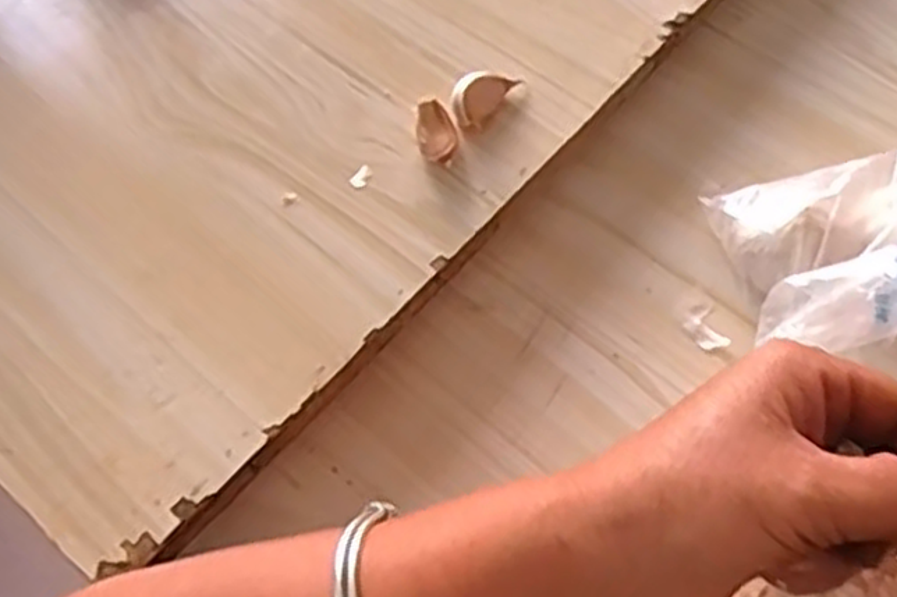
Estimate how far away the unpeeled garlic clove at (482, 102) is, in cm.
43.7
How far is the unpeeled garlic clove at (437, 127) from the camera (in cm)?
42.3
